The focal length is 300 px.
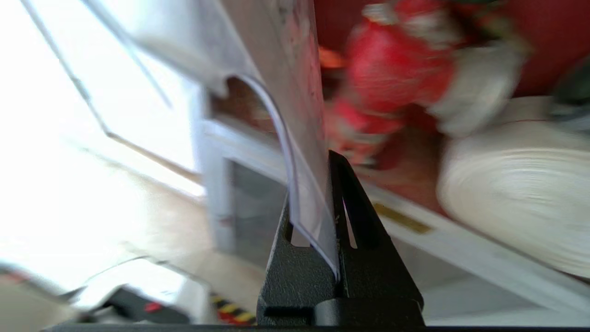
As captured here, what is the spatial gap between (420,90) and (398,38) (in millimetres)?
59

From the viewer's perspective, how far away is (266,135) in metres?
0.440

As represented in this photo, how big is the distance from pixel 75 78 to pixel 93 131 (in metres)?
0.304

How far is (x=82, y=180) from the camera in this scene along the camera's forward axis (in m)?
1.334

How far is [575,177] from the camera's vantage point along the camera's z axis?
0.306 m

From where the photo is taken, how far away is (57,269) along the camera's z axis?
1146mm

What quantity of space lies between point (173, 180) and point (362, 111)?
1.075 metres

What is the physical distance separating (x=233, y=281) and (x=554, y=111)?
1183 mm

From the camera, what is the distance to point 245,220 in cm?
69.0

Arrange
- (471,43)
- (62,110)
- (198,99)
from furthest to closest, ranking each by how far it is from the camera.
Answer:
1. (62,110)
2. (198,99)
3. (471,43)

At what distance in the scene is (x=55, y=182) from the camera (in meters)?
1.311

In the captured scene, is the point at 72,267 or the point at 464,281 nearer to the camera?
the point at 464,281

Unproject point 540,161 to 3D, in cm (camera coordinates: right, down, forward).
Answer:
(25.8, -0.4, 31.0)

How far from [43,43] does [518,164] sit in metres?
1.157

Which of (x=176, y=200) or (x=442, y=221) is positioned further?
(x=176, y=200)

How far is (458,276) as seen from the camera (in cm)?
49.4

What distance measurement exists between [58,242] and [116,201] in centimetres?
25.3

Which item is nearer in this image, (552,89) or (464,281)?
(552,89)

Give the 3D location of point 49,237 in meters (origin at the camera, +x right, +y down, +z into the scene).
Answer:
(-0.991, 0.293, 1.198)

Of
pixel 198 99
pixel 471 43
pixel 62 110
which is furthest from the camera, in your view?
pixel 62 110

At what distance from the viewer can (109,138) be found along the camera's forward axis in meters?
1.236

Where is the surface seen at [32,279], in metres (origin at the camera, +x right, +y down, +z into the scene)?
(-0.987, 0.430, 1.119)

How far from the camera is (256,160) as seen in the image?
45.9 centimetres
